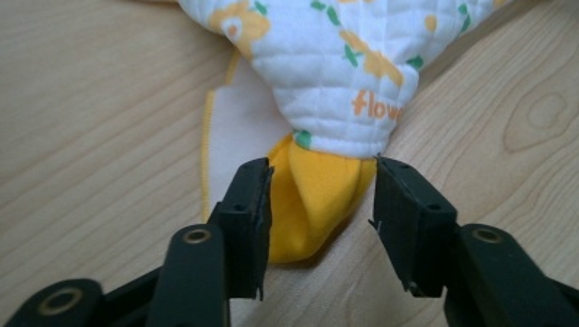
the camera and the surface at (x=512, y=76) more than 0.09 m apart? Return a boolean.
true
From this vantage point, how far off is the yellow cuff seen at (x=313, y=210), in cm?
around 8.7 cm
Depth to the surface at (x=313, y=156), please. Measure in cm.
around 9.3 cm
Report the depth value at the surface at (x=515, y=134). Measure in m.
around 0.137 m
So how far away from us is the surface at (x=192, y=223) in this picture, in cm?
around 12.2 cm
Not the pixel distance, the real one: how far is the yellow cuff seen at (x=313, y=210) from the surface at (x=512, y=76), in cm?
around 13.3 cm
